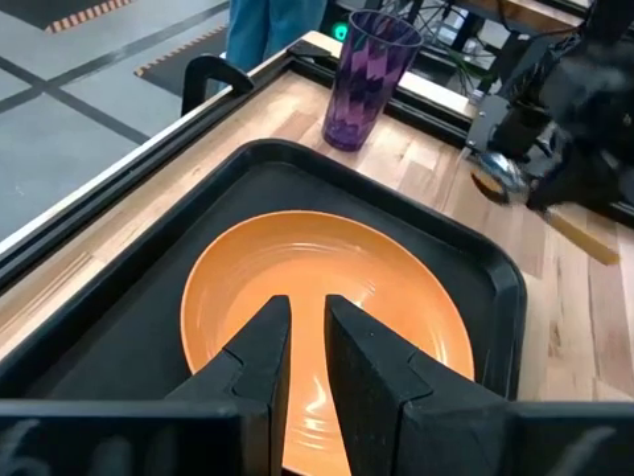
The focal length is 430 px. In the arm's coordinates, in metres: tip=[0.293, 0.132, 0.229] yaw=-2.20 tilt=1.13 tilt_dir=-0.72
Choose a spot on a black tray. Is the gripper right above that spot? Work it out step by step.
Black tray: pixel (103, 355)
Spot straight below the gripper: below the image
Gap right in the image ~ -0.102 m
Gap up in the image ~ 0.105 m
Image right, in the arm's axes = (cos(yaw), sin(yaw)) = (cos(-2.20), sin(-2.20)) = (-0.589, -0.808)
Image up, in the arm's axes = (-sin(yaw), cos(yaw)) = (0.808, -0.589)
Move = gap right * image right + gap up * image up = -0.102 * (-0.589, -0.808) + 0.105 * (0.808, -0.589) = (0.145, 0.021) m
New position = tip + move = (0.293, 0.132) + (0.145, 0.021) = (0.438, 0.153) m
Distance to move = sqrt(0.145**2 + 0.021**2) = 0.147 m
Lined up (within 0.02 m)? 0.147 >= 0.02, so no
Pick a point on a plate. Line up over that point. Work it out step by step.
Plate: pixel (305, 255)
Spot straight below the gripper: below the image
Gap right in the image ~ 0.064 m
Gap up in the image ~ 0.227 m
Image right, in the arm's axes = (cos(yaw), sin(yaw)) = (cos(-2.20), sin(-2.20)) = (-0.589, -0.808)
Image up, in the arm's axes = (-sin(yaw), cos(yaw)) = (0.808, -0.589)
Move = gap right * image right + gap up * image up = 0.064 * (-0.589, -0.808) + 0.227 * (0.808, -0.589) = (0.146, -0.185) m
New position = tip + move = (0.293, 0.132) + (0.146, -0.185) = (0.439, -0.053) m
Distance to move = sqrt(0.146**2 + (-0.185)**2) = 0.236 m
Lined up before moving (within 0.02 m)? 0.236 >= 0.02, so no
